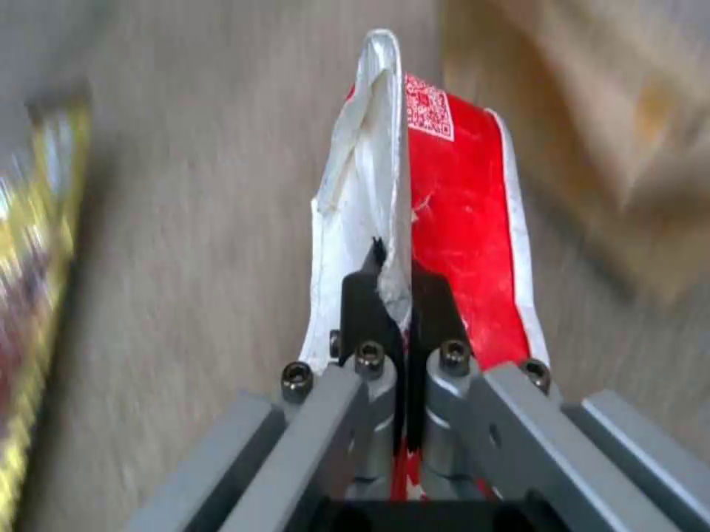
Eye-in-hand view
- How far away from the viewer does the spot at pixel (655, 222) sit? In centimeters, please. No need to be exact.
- 15 centimeters.
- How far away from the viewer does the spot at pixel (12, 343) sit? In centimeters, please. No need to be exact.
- 20 centimeters.
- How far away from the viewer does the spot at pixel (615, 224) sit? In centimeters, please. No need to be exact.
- 16 centimeters.
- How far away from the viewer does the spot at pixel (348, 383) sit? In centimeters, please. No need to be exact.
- 8 centimeters.
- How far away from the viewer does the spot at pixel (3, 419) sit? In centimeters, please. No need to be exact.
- 19 centimeters.
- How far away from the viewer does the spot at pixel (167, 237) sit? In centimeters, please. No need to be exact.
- 23 centimeters.
